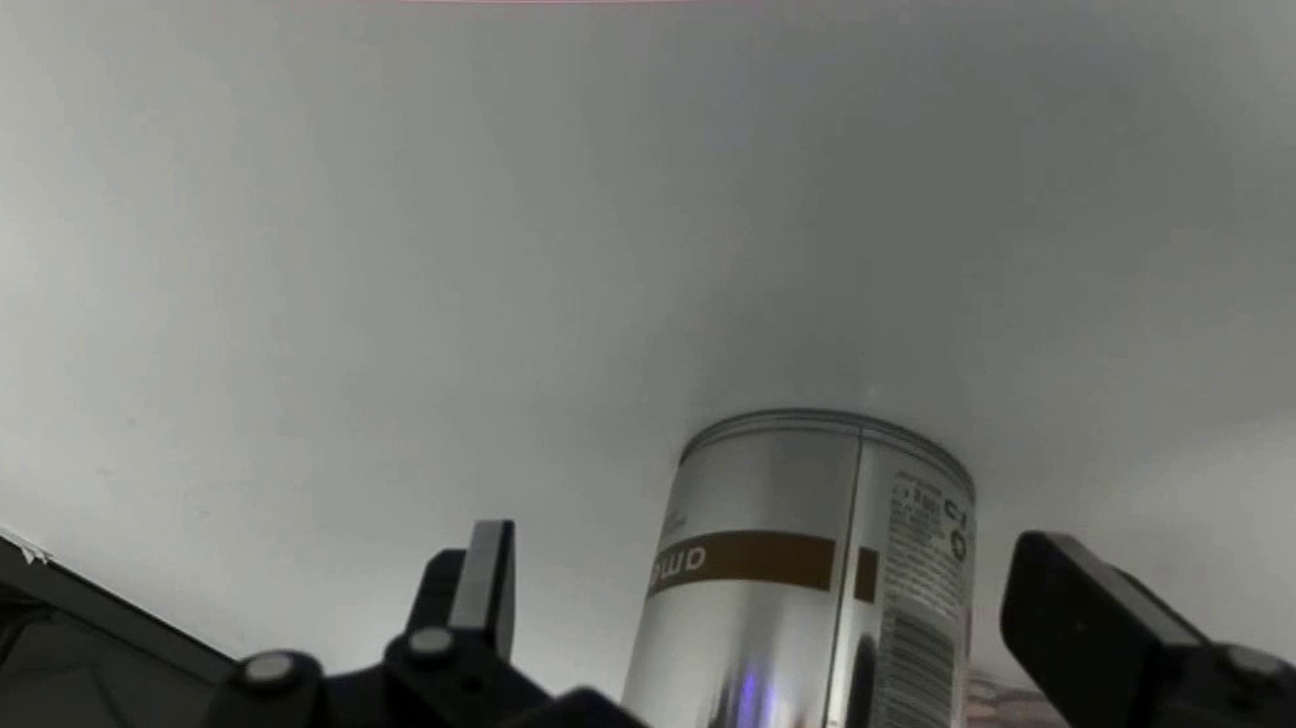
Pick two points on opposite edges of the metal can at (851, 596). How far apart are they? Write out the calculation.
Physical span ~ 6.8 cm
Edges: (650, 578), (970, 608)
Apparent span = sqrt((970 - 650)**2 + (608 - 578)**2) = 321 px
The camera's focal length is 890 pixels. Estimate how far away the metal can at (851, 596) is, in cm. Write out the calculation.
Distance from the camera = focal length * physical span / apparent span = 890 * 6.8 / 321 = 18.9 cm
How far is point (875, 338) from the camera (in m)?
0.176
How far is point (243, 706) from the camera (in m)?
0.104
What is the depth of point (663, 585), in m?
0.200
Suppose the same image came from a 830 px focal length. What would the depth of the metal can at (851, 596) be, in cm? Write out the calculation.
Distance from the camera = focal length * physical span / apparent span = 830 * 6.8 / 321 = 17.6 cm
